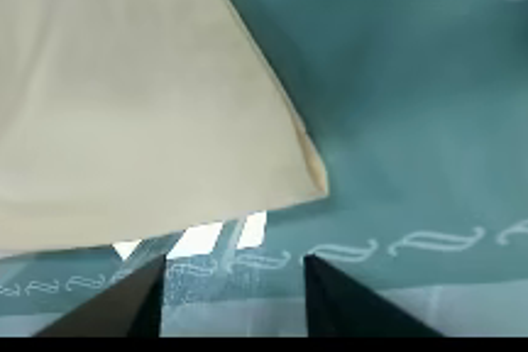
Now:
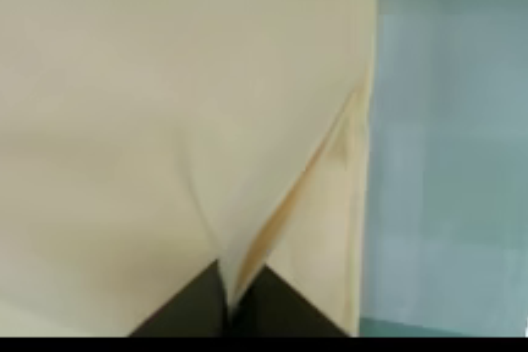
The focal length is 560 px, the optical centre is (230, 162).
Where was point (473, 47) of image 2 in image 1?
out of view
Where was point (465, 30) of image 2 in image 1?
out of view
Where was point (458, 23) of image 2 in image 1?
out of view
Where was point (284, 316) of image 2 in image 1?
on the gripper
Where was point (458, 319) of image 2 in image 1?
out of view
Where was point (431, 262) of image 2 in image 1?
out of view
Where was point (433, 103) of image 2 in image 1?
out of view
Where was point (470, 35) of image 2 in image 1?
out of view
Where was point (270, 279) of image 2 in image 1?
on the gripper
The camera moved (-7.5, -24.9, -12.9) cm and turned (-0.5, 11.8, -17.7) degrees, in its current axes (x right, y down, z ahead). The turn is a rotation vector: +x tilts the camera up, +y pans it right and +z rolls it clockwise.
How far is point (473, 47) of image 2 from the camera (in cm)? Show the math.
Same point in image 1: out of view, so can't triangulate
Depth by eye ≈ 18.0 cm
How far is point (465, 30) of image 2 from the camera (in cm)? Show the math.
Same point in image 1: out of view, so can't triangulate
Depth by eye ≈ 17.9 cm
